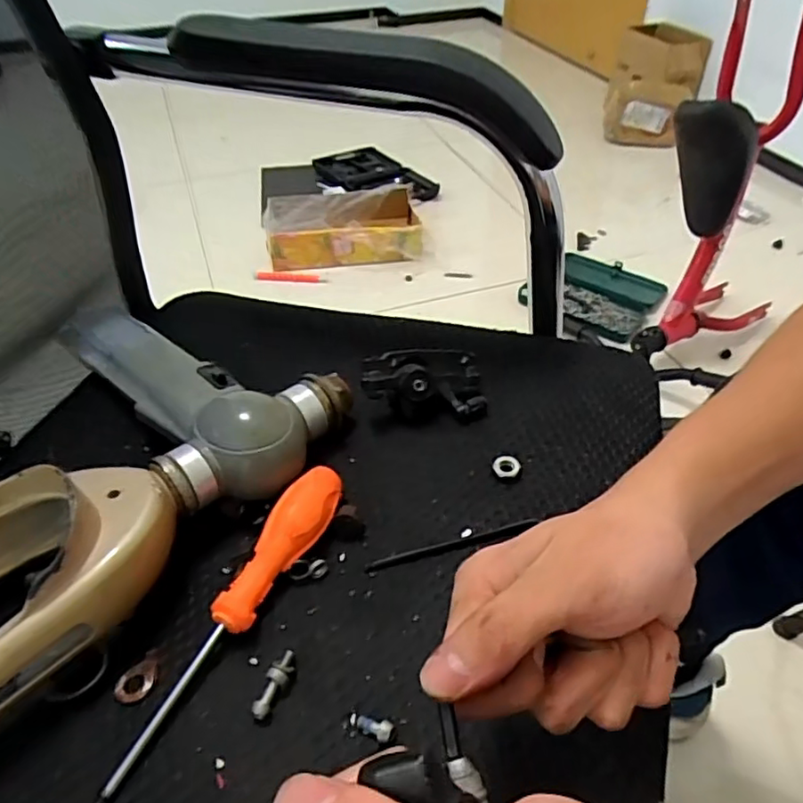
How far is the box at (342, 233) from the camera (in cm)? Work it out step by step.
Endpoints: (265, 236), (421, 222)
Actual size: about 37.1 cm
Apparent size = sqrt((421 - 265)^2 + (236 - 222)^2) = 157 px
Focal length: about 620 px
Depth = focal length * actual size / apparent size = 620 * 37.1 / 157 = 146.5 cm
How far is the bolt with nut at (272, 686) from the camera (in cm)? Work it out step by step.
Endpoints: (294, 652), (253, 718)
Actual size: about 3.8 cm
Apparent size = sqrt((294 - 253)^2 + (718 - 652)^2) = 78 px
Depth = focal length * actual size / apparent size = 620 * 3.8 / 78 = 30.2 cm
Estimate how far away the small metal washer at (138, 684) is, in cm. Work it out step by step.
Endpoints: (116, 701), (157, 661)
Actual size: about 2.8 cm
Apparent size = sqrt((157 - 116)^2 + (701 - 661)^2) = 57 px
Depth = focal length * actual size / apparent size = 620 * 2.8 / 57 = 30.5 cm
